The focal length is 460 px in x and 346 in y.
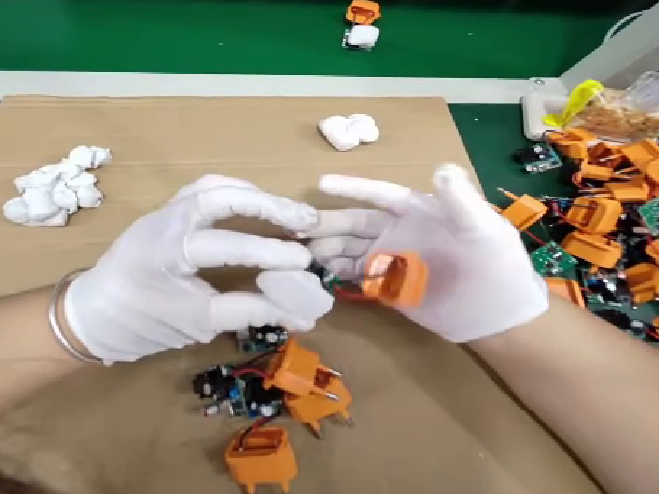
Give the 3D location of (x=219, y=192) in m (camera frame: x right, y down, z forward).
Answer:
(-0.054, -0.035, 0.222)

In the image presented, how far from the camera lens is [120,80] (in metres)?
0.34

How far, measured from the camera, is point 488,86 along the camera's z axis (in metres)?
0.43

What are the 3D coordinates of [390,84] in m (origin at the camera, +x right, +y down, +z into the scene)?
(0.059, -0.197, 0.399)

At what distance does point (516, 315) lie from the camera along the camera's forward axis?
267mm

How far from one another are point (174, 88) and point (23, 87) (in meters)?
0.12

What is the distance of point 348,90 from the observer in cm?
38.6

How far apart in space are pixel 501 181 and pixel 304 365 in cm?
24.9

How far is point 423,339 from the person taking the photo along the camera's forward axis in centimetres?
34.5

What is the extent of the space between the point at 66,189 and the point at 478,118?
35.7cm

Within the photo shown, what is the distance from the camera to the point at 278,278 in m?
0.22

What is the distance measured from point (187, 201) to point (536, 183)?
0.32 m

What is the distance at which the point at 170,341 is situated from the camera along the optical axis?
0.776ft

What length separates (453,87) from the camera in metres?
0.42

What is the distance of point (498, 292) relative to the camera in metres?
0.26

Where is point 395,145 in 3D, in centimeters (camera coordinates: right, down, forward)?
(5.7, -11.4, 38.3)
